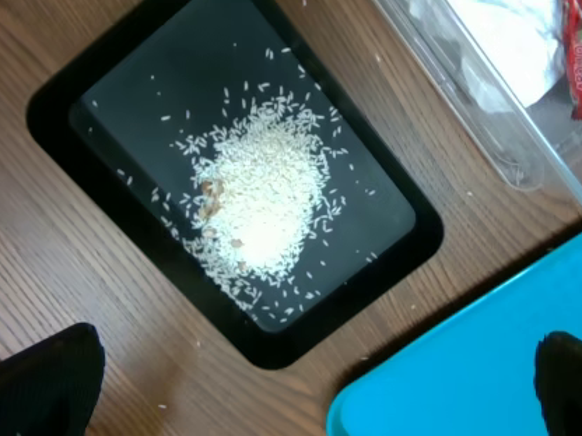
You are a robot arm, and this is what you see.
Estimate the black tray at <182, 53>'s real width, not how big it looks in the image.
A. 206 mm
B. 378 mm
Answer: A. 206 mm
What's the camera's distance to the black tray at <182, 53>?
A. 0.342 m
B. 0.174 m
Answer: A. 0.342 m
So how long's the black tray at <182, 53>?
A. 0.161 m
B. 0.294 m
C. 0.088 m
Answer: B. 0.294 m
